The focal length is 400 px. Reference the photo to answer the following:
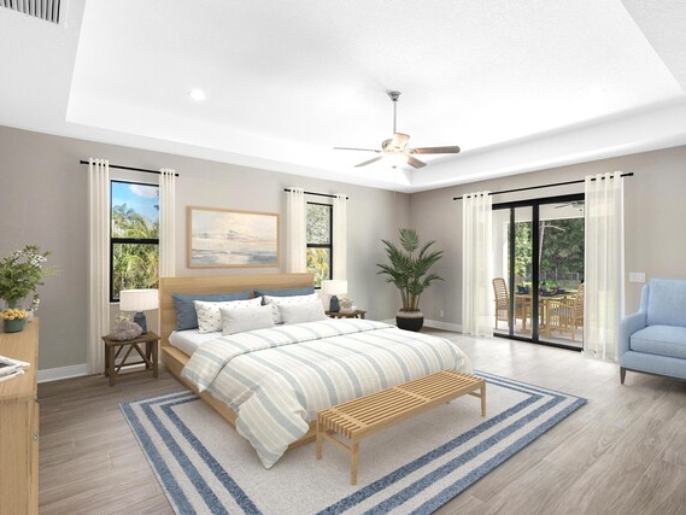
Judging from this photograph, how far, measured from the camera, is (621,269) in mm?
4905

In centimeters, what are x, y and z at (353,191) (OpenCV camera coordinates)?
(19, -112, 675)

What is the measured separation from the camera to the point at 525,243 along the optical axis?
238 inches

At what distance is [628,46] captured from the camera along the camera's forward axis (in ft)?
9.09

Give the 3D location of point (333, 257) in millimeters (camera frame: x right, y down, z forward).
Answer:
(-151, 0, 6407)

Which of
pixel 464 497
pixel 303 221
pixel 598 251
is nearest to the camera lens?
pixel 464 497

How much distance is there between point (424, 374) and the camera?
343cm

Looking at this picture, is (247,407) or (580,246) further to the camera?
(580,246)

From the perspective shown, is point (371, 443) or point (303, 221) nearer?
point (371, 443)

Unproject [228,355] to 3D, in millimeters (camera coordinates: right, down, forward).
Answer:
(-940, 803, 3306)

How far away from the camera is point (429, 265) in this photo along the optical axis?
22.0 ft

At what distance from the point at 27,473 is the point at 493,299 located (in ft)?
20.1

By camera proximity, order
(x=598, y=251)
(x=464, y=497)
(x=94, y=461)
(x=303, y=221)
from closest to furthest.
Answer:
1. (x=464, y=497)
2. (x=94, y=461)
3. (x=598, y=251)
4. (x=303, y=221)

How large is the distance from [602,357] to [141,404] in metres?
5.30

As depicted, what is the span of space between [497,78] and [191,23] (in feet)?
7.98

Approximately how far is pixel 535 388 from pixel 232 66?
408 centimetres

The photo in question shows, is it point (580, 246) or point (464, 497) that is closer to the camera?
point (464, 497)

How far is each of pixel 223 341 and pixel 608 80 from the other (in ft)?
13.3

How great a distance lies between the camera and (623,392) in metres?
3.80

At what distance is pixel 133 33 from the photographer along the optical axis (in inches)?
110

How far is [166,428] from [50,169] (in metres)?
3.02

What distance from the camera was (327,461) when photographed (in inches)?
103

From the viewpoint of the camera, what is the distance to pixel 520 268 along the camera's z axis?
612 cm
